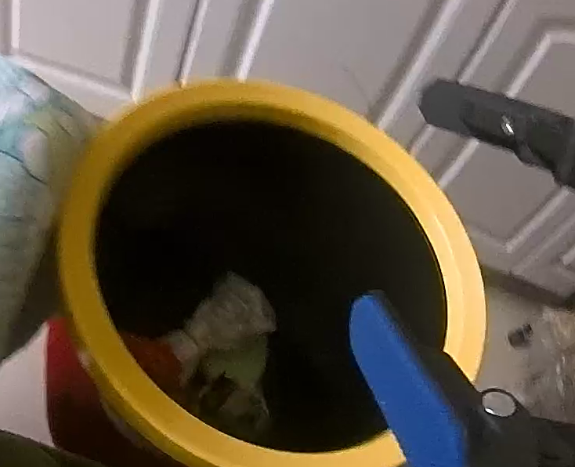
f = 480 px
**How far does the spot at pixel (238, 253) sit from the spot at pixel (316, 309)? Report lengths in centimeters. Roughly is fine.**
Approx. 9 centimeters.

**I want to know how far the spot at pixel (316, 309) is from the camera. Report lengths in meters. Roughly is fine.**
Approx. 0.45 meters.

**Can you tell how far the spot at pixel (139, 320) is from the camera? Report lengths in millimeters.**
Approx. 398 millimeters.

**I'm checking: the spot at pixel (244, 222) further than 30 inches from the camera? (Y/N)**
N.

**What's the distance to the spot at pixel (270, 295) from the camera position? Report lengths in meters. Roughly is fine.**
Approx. 0.47 meters.

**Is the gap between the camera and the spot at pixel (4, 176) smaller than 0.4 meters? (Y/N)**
Y.

